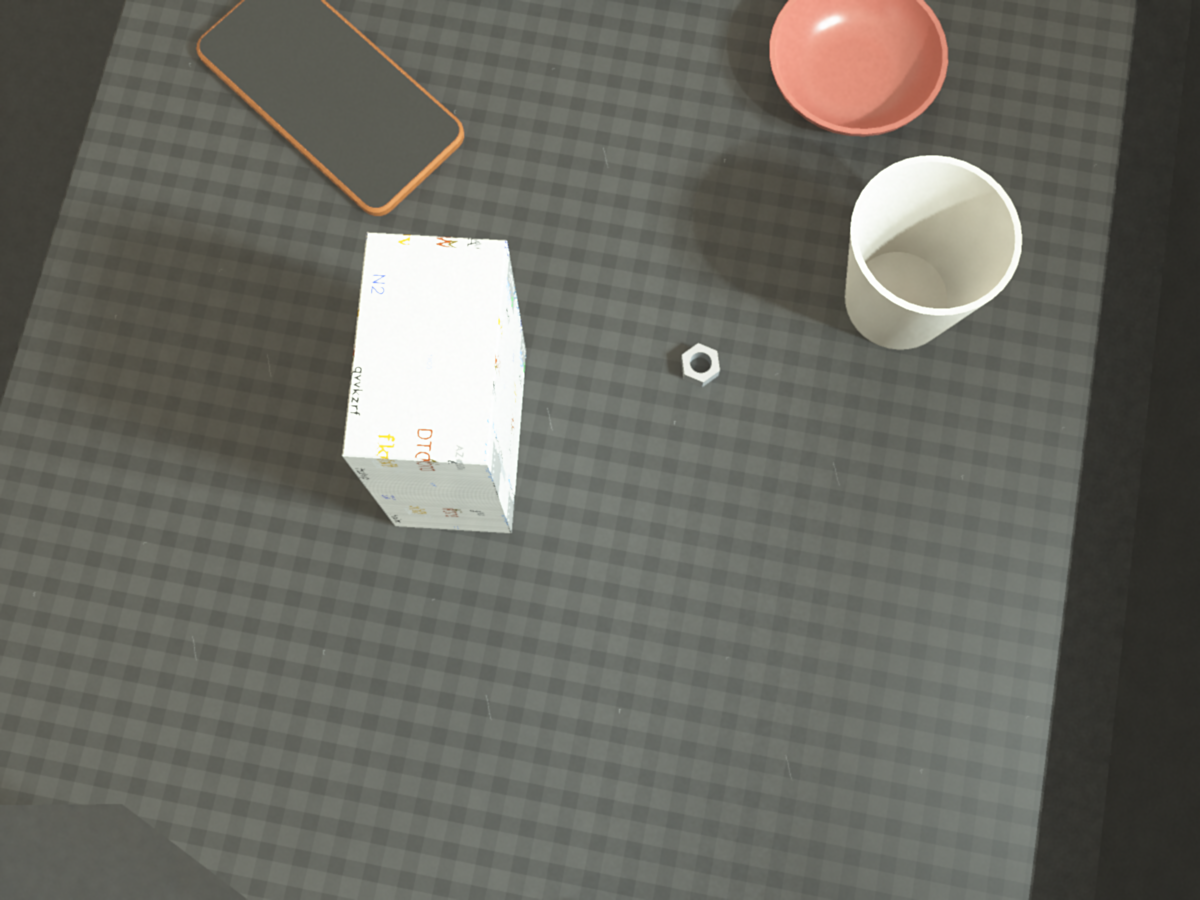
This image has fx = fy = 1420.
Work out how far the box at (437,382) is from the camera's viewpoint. ~614 mm
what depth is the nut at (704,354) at ~779 mm
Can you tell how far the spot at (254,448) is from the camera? ~774 mm
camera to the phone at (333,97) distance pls ~816 mm
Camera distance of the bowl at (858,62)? ~825 mm
